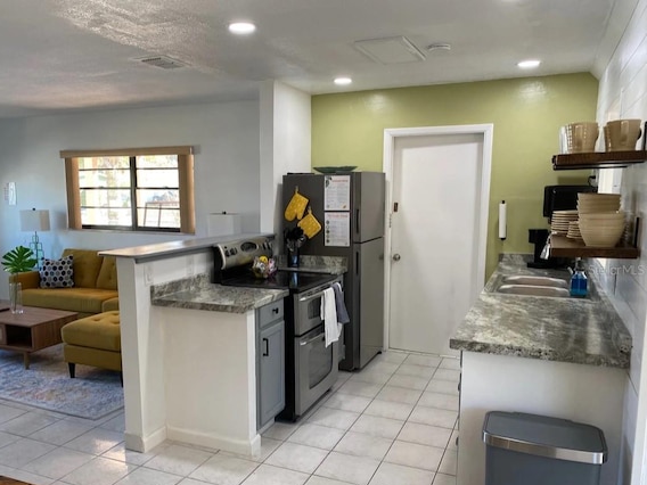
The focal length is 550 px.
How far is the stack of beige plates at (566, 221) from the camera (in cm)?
267.2
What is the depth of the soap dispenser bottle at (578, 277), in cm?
330.9
